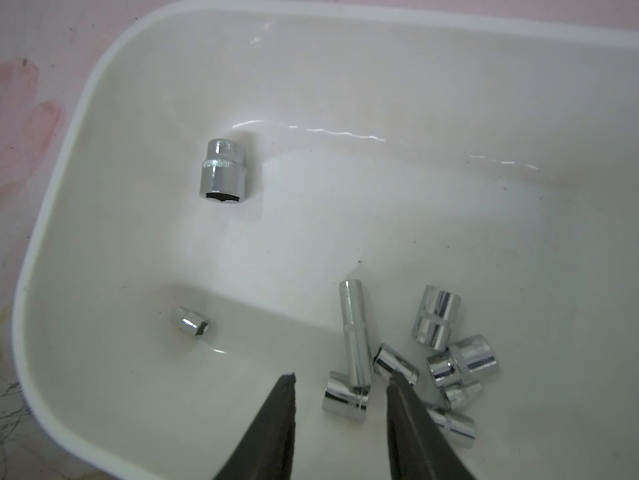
Estimate, in the real 3D scene, the distance from the spot at pixel column 181, row 325 to the spot at pixel column 436, row 227. In mm, please. A rough figure will do.
Roughly 153 mm.

Depth of the spot at pixel column 605, row 391 from the viewer? In mm, please. A rough figure will do.
Roughly 120 mm.

distance from the spot at pixel column 435, row 309 to the spot at pixel column 303, row 391? In mm, please. A rough figure will do.
Roughly 83 mm.

